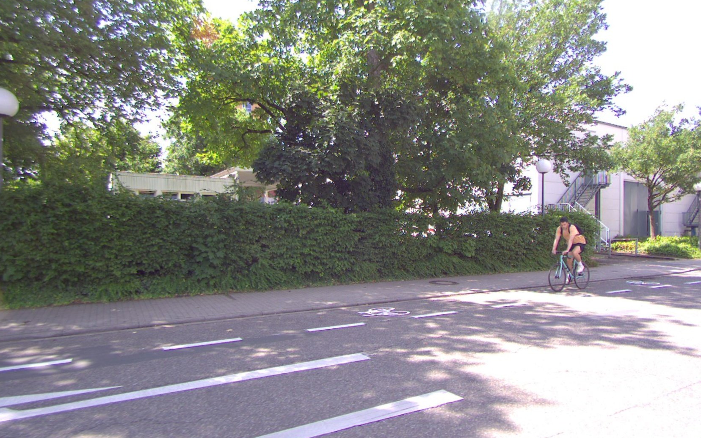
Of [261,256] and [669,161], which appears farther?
[669,161]

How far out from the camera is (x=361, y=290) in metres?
9.11

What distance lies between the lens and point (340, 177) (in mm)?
12979

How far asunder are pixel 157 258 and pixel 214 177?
17.1 meters

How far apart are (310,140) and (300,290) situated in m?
4.51

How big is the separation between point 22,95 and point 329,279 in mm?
9463

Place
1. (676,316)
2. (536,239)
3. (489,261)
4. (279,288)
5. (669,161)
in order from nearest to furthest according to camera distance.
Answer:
(676,316)
(279,288)
(489,261)
(536,239)
(669,161)

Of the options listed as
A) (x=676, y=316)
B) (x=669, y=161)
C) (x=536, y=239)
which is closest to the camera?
(x=676, y=316)

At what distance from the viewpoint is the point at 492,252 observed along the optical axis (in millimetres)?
14070

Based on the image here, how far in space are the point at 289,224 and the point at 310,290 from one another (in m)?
1.78

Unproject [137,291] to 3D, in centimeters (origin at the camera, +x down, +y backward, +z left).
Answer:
(140, -825, 431)

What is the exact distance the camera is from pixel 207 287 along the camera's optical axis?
898 cm

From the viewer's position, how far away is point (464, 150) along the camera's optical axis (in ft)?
37.7

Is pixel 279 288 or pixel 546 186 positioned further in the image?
pixel 546 186

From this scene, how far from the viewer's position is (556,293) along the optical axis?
9359 mm

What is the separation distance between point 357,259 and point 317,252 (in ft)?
4.21

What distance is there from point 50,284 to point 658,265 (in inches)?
744

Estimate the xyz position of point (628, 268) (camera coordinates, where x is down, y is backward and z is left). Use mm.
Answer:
(1609, -14695, -9482)

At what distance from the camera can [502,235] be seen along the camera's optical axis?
1411cm

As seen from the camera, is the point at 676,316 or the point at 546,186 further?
the point at 546,186

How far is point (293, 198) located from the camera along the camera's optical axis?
1212cm

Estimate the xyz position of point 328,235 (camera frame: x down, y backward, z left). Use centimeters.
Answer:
(41, -1060, 57)

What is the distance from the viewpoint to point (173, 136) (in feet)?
128
